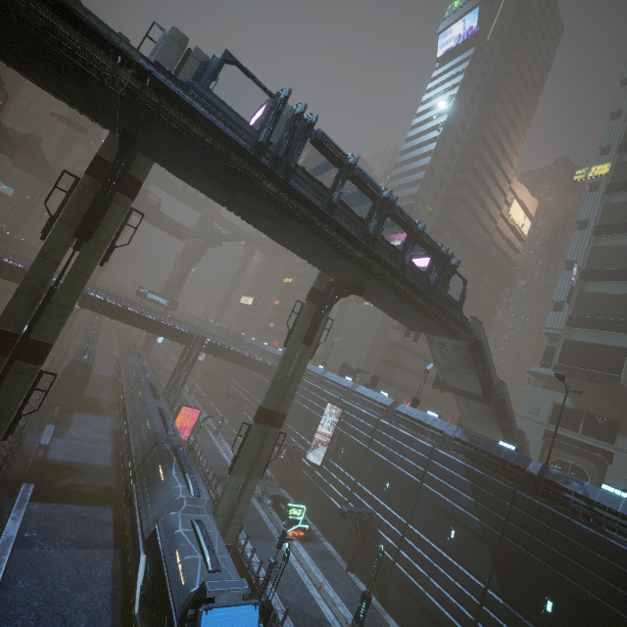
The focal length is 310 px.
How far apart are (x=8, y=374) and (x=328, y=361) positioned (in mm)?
46103

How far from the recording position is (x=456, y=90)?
56.3 metres

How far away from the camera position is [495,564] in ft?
63.3

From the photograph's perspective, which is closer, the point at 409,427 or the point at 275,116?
the point at 275,116

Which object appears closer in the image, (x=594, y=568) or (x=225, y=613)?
(x=225, y=613)

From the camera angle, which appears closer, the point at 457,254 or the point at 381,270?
the point at 381,270

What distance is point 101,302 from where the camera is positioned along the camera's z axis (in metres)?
32.8

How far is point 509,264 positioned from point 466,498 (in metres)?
60.0

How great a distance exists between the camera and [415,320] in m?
23.7

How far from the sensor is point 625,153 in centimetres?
3916

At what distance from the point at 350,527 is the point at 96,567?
61.6 ft

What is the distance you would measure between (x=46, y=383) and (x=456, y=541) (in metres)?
43.8

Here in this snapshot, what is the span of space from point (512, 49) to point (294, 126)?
73132mm

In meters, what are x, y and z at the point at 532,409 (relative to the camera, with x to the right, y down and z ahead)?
(26.21, 11.44, 37.53)

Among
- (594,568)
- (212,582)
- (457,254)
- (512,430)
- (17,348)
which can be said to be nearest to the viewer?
(212,582)

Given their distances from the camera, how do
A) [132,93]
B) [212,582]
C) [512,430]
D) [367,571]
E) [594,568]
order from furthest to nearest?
[512,430] → [367,571] → [594,568] → [212,582] → [132,93]

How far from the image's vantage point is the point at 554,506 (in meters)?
18.5

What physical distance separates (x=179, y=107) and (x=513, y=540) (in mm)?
28422

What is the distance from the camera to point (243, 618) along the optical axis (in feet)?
38.9

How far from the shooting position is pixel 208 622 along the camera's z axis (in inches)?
437

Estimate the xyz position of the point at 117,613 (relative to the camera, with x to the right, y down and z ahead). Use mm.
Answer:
(-9878, 15101, 15766)

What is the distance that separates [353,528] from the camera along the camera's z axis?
89.2 ft

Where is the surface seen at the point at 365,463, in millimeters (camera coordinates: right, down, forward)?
(4875, 13986, 29156)
